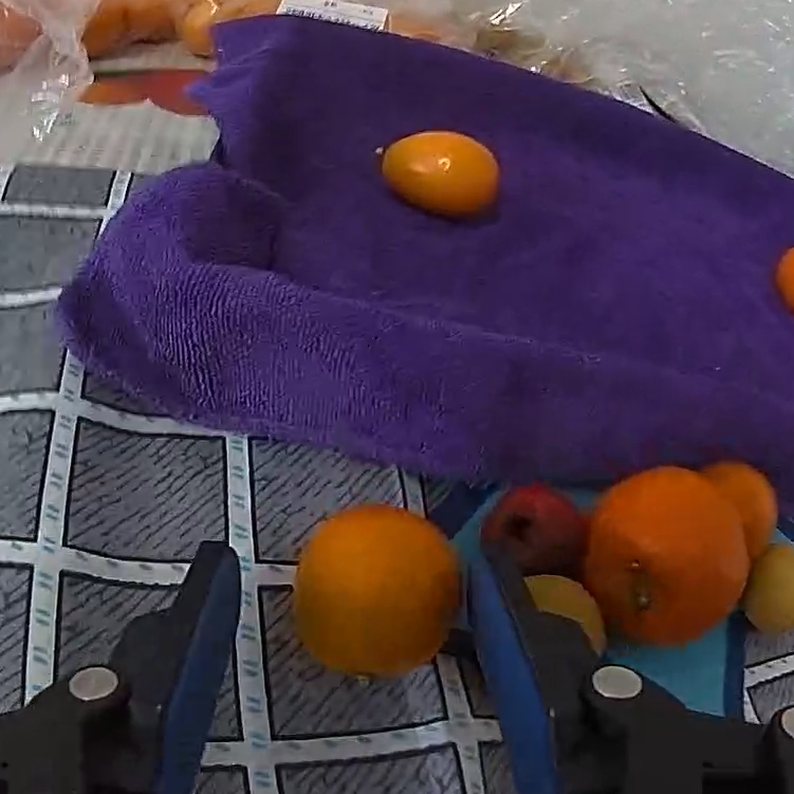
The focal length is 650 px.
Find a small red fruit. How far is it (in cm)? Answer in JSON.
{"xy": [536, 525], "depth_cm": 13.6}
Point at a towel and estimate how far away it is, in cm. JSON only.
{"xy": [602, 330], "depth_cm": 20.8}
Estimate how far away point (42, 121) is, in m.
0.186
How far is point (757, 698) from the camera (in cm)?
13.5
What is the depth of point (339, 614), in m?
0.110
